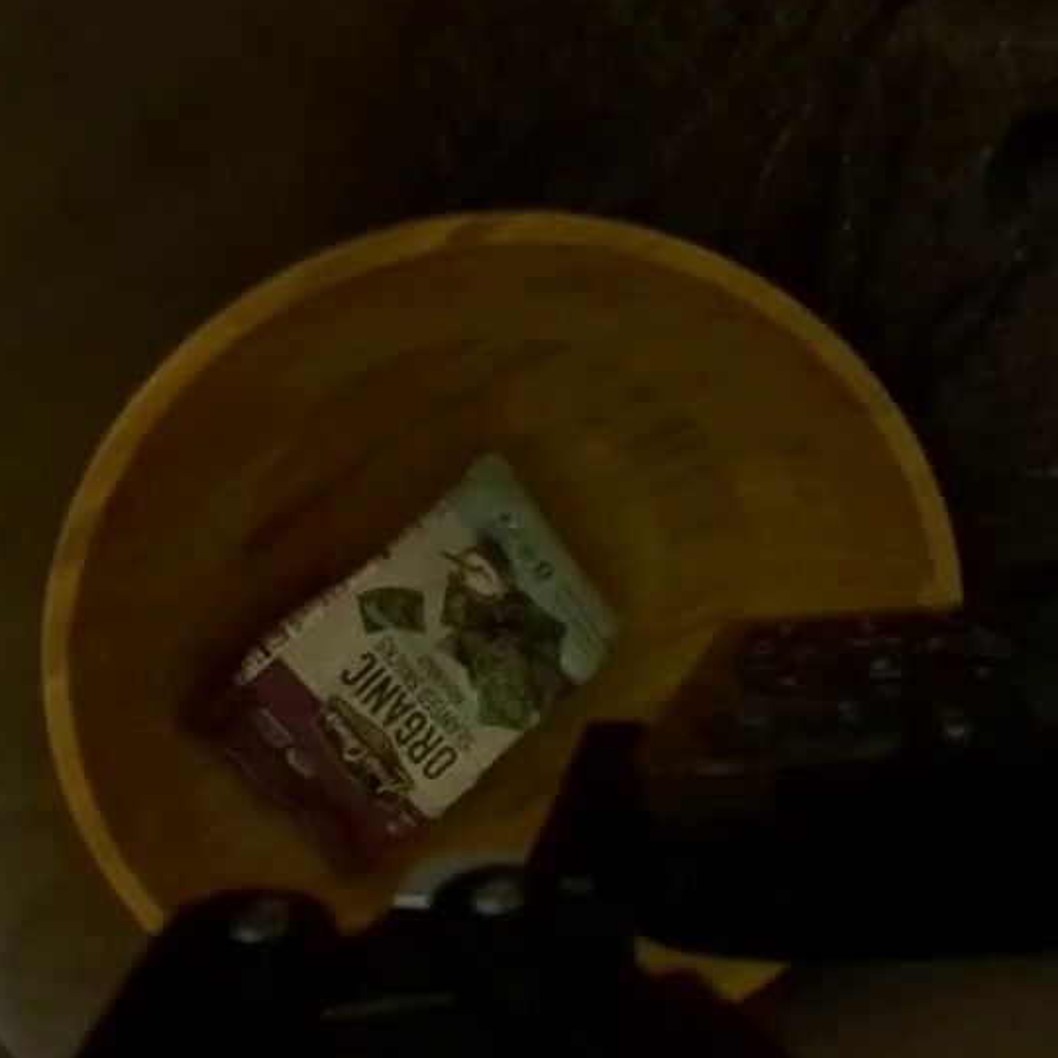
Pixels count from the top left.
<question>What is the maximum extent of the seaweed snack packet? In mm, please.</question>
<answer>around 136mm</answer>
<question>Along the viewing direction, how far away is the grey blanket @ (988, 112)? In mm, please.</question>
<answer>around 381mm</answer>
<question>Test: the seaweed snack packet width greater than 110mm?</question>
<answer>no</answer>
